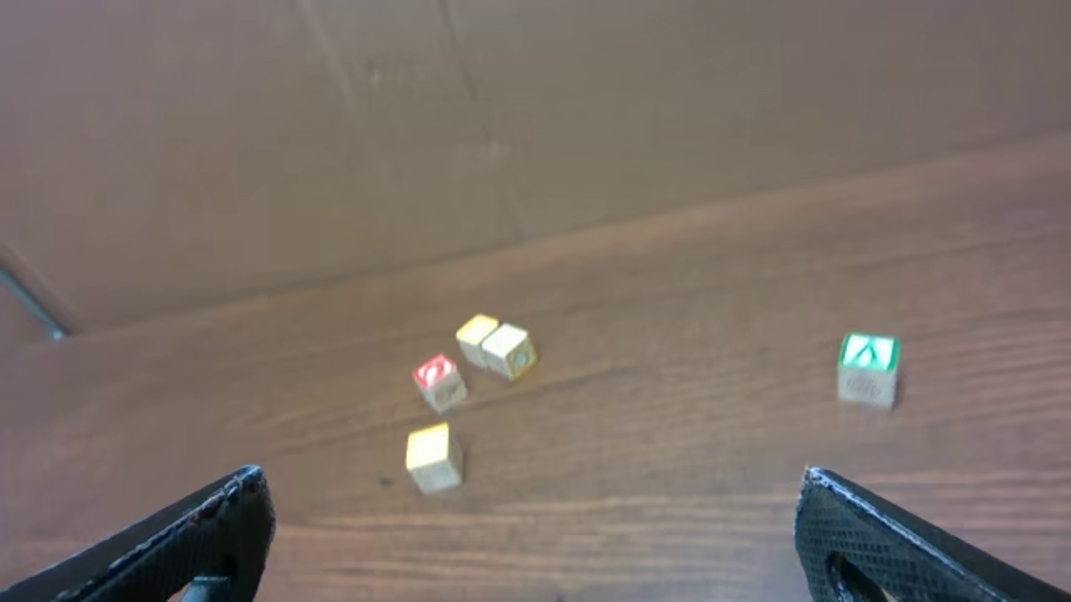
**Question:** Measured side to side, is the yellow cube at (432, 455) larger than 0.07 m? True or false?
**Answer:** False.

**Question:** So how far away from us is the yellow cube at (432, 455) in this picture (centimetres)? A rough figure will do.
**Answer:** The depth is 37 cm.

